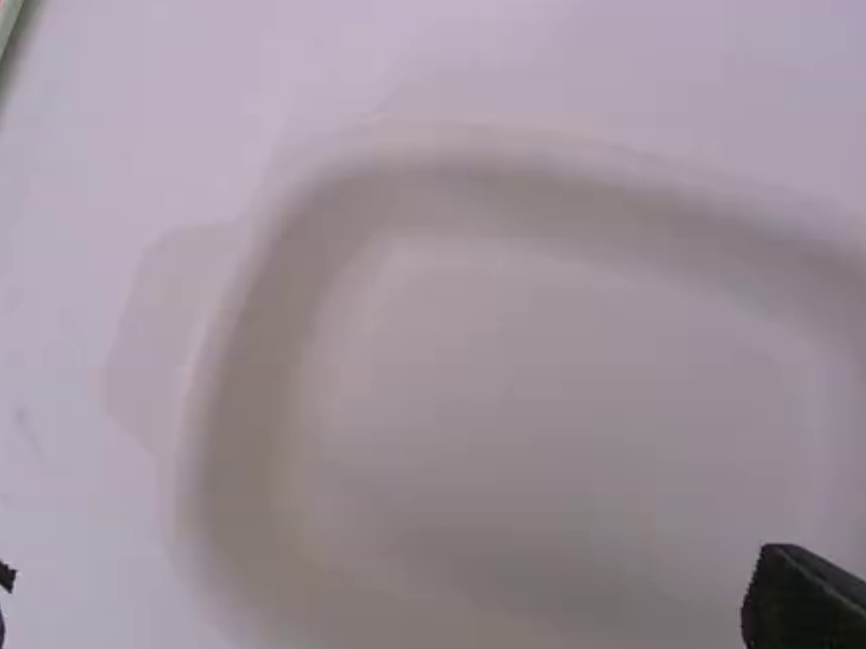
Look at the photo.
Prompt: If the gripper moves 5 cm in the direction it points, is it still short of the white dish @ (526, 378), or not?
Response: Yes.

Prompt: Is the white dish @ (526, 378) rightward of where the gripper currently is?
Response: Yes.

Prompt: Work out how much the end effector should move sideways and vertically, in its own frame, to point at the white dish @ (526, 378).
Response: Right: 4.3 cm, down: 4.3 cm.

